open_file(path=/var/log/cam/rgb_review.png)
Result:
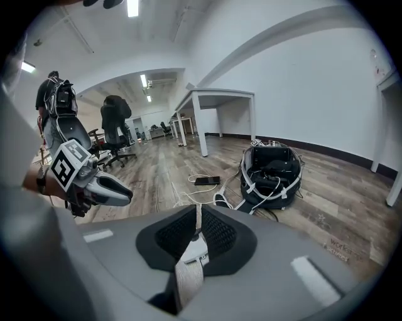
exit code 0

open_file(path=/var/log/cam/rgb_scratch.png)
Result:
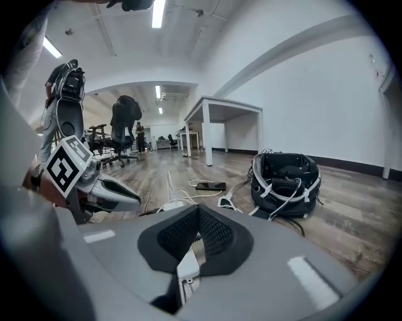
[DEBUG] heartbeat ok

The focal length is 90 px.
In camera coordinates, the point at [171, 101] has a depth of 4.98 m.
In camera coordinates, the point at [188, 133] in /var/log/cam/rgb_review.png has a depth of 4.59 m.
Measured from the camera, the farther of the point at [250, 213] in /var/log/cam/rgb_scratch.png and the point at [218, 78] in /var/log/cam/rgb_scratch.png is the point at [218, 78] in /var/log/cam/rgb_scratch.png.
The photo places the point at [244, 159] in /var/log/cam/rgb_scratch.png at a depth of 1.27 m.
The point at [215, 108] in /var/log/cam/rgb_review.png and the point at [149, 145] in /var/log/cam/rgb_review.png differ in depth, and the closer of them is the point at [215, 108] in /var/log/cam/rgb_review.png.
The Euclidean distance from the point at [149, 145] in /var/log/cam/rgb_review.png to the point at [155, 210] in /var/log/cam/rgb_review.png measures 3.24 m.
